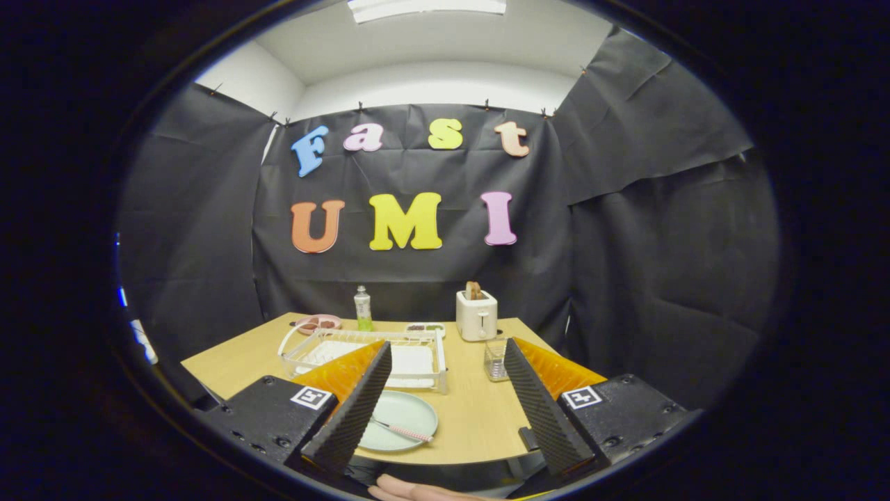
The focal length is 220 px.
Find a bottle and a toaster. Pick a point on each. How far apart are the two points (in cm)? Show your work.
Bottle: pixel (362, 308), depth: about 77.4 cm
Toaster: pixel (476, 316), depth: about 72.0 cm
Difference in the image plane: about 41.7 cm
Depth difference = 77.4 - 72.0 = 5.4 cm
Total distance = sqrt(difference in the image plane^2 + depth difference^2) = sqrt(41.7^2 + 5.4^2) = 42.0 cm
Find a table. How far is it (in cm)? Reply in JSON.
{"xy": [473, 417], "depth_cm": 31.1}
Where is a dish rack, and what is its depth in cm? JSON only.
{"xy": [411, 360], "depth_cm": 55.5}
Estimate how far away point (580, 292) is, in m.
0.99
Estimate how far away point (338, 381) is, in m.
0.08
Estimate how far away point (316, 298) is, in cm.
95.8
